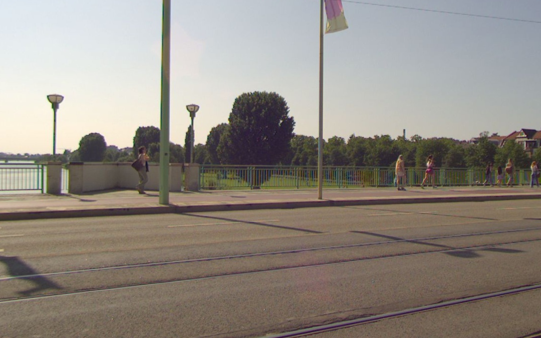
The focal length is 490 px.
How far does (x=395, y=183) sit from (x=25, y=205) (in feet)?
55.0

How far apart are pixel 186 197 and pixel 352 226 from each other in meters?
7.08

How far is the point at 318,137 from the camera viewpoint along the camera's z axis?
720 inches

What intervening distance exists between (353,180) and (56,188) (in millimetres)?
14124

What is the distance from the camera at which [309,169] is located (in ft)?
77.9

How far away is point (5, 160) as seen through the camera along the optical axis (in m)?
17.1

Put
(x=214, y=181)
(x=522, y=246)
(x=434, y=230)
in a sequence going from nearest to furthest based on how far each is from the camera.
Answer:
(x=522, y=246)
(x=434, y=230)
(x=214, y=181)

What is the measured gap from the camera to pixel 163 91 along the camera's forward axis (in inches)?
595

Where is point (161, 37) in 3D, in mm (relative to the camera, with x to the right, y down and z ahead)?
(-3396, -3905, 15107)

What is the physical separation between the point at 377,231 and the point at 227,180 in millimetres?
12923

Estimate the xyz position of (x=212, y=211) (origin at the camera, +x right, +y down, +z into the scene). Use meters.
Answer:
(-1.65, 1.15, 14.10)

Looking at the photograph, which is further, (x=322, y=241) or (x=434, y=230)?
(x=434, y=230)

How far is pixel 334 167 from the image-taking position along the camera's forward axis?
24.6 m

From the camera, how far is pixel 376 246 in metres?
7.86

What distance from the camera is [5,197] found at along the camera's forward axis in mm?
14981

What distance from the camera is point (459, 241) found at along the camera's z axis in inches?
335

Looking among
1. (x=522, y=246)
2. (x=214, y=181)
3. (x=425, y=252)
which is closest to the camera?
(x=425, y=252)

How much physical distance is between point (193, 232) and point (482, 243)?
5.27m

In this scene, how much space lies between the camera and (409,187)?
2343 centimetres

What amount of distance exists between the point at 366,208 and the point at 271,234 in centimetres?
705

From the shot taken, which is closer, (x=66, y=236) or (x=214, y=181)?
(x=66, y=236)

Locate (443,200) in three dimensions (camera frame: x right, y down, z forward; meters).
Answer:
(6.67, 1.14, 19.23)

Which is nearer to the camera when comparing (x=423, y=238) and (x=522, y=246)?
(x=522, y=246)
